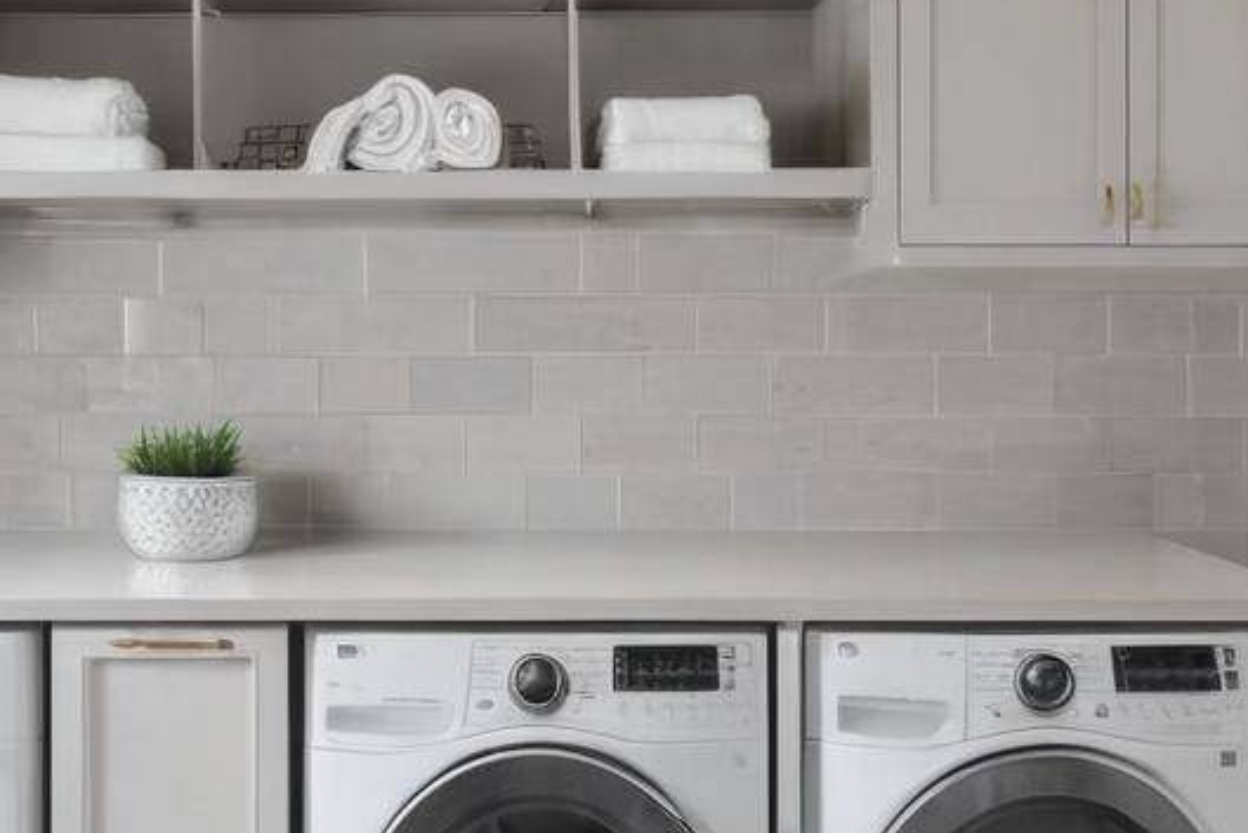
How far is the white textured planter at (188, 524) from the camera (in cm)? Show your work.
Endpoints: (116, 518), (259, 518)
Physical span ≈ 22.2 cm
Span in pixels = 259 - 116 = 143 px
Focal length ≈ 1680 px
Depth = focal length * physical span / span in pixels = 1680 * 22.2 / 143 = 260.8 cm
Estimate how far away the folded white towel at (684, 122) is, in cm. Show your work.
Endpoints: (598, 122), (770, 121)
Physical span ≈ 26.7 cm
Span in pixels = sqrt((770 - 598)^2 + (122 - 121)^2) = 172 px
Depth = focal length * physical span / span in pixels = 1680 * 26.7 / 172 = 260.8 cm
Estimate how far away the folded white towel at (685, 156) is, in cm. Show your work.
Endpoints: (598, 158), (771, 158)
Physical span ≈ 26.8 cm
Span in pixels = 771 - 598 = 173 px
Depth = focal length * physical span / span in pixels = 1680 * 26.8 / 173 = 260.3 cm
